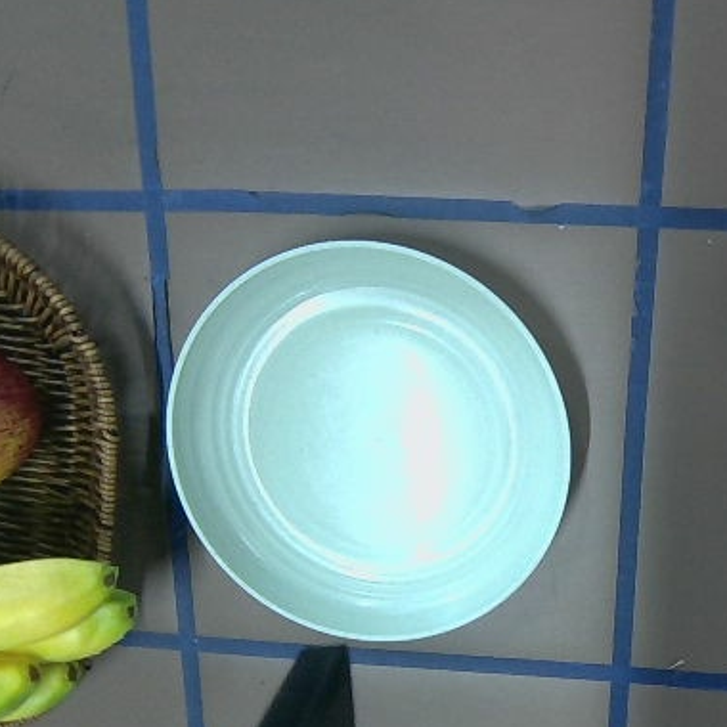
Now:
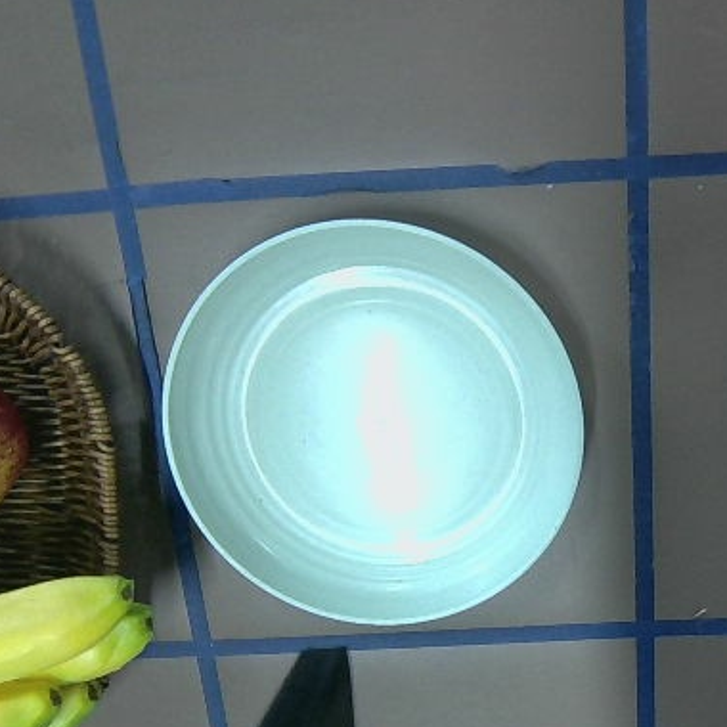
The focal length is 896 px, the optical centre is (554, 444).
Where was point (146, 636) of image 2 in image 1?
[127, 623]
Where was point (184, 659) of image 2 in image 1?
[168, 651]
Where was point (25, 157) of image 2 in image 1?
[69, 155]
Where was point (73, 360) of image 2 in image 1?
[88, 349]
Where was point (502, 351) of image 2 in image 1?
[500, 382]
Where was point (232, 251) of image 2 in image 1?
[252, 261]
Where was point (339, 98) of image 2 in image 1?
[367, 124]
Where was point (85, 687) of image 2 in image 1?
[65, 667]
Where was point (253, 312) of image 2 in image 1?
[264, 321]
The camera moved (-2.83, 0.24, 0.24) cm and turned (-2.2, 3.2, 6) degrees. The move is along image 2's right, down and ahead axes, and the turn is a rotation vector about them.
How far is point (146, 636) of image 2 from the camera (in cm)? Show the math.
Same point in image 1: (127, 623)
Lens distortion: small
Corrected for the turn = (127, 623) rotated by (2.2, -3.2, -6) degrees = (88, 639)
Disparity in x = 88 - 146 = -58 px
Pixels from centre = 88 - 554 = -466 px
Depth = (focal length * move right - pixels from centre * move ahead) / disparity = (896 * (-2.83) - (-466) * 0.24) / (-58) = (-2535.68 - (-111.84)) / (-58) = -2423.84 / (-58) = 41.8 cm
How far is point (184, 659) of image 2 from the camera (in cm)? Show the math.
Same point in image 1: (168, 651)
Lens distortion: small
Corrected for the turn = (168, 651) rotated by (2.2, -3.2, -6) degrees = (134, 662)
Disparity in x = 134 - 184 = -50 px
Pixels from centre = 134 - 554 = -420 px
Depth = (focal length * move right - pixels from centre * move ahead) / disparity = (896 * (-2.83) - (-420) * 0.24) / (-50) = (-2535.68 - (-100.8)) / (-50) = -2434.88 / (-50) = 48.7 cm
